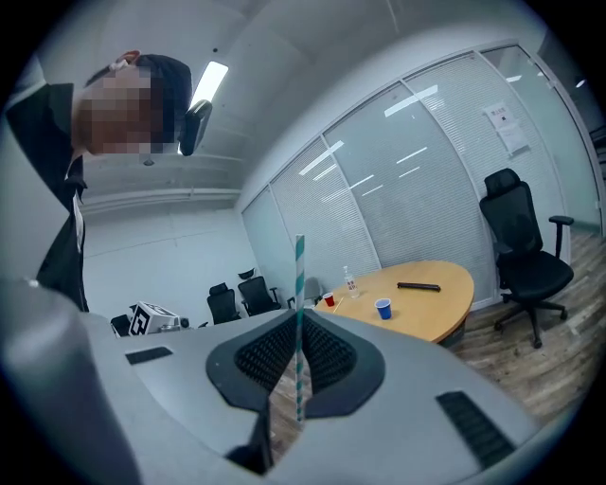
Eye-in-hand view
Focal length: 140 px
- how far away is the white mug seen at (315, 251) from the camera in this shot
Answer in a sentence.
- I can't spot any white mug.
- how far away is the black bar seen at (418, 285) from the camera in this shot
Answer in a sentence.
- The camera is 2 ft from the black bar seen at (418, 285).
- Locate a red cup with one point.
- (329, 300)
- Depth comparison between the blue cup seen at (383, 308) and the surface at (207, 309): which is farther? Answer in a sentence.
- It's the surface at (207, 309).
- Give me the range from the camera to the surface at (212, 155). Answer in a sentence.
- The depth is 6 ft.
